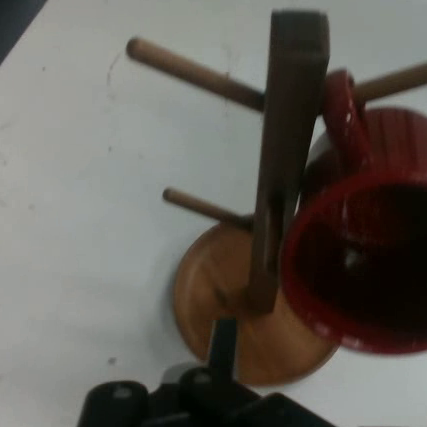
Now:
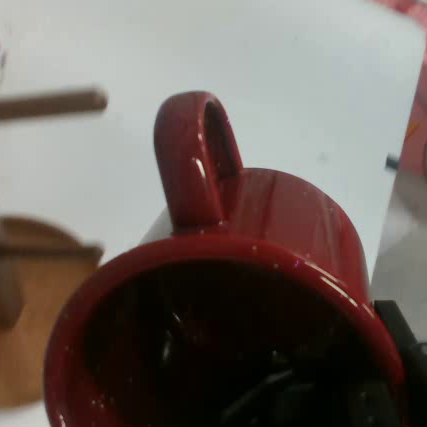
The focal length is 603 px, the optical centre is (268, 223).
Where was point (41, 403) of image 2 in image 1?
[299, 377]
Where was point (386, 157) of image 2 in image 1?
out of view
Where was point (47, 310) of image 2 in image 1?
hidden
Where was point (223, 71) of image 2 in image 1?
hidden
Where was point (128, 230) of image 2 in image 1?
hidden
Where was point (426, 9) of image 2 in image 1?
out of view
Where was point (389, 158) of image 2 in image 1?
out of view
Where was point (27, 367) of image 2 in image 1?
[286, 345]
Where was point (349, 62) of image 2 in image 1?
out of view
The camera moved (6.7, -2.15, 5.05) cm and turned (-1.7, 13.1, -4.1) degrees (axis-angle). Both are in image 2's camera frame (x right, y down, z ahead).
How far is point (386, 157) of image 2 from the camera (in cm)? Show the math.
Same point in image 1: out of view, so can't triangulate
Depth by eye ≈ 62.7 cm
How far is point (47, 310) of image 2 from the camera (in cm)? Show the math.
Same point in image 1: hidden, so can't triangulate
Depth by eye ≈ 45.0 cm
